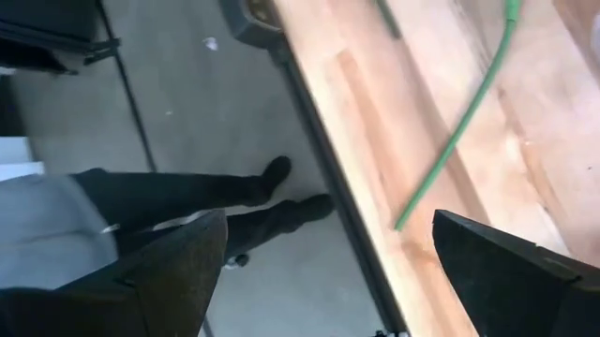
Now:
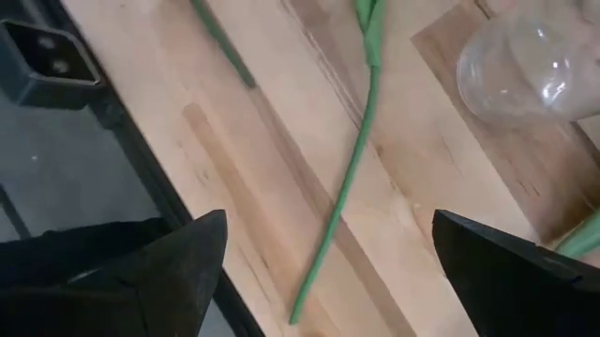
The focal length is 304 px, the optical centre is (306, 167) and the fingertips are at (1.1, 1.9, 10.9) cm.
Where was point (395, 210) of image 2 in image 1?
[505, 146]
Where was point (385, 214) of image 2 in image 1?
[495, 149]
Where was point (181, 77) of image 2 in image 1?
[340, 28]
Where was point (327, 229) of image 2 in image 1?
[440, 158]
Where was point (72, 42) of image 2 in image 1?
out of view
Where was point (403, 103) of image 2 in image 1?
[532, 54]
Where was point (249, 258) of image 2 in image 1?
[369, 175]
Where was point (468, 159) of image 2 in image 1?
[587, 106]
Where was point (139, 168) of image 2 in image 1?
[294, 97]
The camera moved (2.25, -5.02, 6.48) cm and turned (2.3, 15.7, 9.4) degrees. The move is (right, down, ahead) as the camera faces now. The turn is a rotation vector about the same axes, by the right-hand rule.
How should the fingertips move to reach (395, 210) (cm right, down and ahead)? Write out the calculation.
Same point in image 1: (505, 146)
Lens distortion: small
Corrected for the turn = (505, 146) rotated by (-2.3, -15.7, -9.4) degrees = (398, 138)
Parallax in y = 138 − 210 = -72 px
Pixels from centre = 138 − 167 = -29 px
Depth = (focal length × move down − pixels from centre × move ahead) ÷ parallax = (304 × (-5.02) − (-29) × 6.48) ÷ (-72) = (-1526.08 − (-187.92)) ÷ (-72) = -1338.16 ÷ (-72) = 18.6 cm
Right of the camera = (x − centre x) × depth ÷ focal length = (395 − 306) × 18.6 ÷ 304 = 5.4 cm
Down from the camera = (y − centre y) × depth ÷ focal length = (210 − 167) × 18.6 ÷ 304 = 2.6 cm
Offset = (right, down, depth) − fingertips = (5.4, 2.6, 18.6) − (1.1, 1.9, 10.9) = (4.3, 0.7, 7.7) cm
Between the fingers? no
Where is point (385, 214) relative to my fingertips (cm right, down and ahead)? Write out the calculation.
Same point in image 1: (495, 149)
Lens distortion: small
Corrected for the turn = (495, 149) rotated by (-2.3, -15.7, -9.4) degrees = (390, 142)
Parallax in y = 142 − 214 = -72 px
Pixels from centre = 142 − 167 = -25 px
Depth = (focal length × move down − pixels from centre × move ahead) ÷ parallax = (304 × (-5.02) − (-25) × 6.48) ÷ (-72) = (-1526.08 − (-162)) ÷ (-72) = -1364.08 ÷ (-72) = 18.9 cm
Right of the camera = (x − centre x) × depth ÷ focal length = (385 − 306) × 18.9 ÷ 304 = 4.9 cm
Down from the camera = (y − centre y) × depth ÷ focal length = (214 − 167) × 18.9 ÷ 304 = 2.9 cm
Offset = (right, down, depth) − fingertips = (4.9, 2.9, 18.9) − (1.1, 1.9, 10.9) = (3.8, 1.0, 8.0) cm
Between the fingers? no
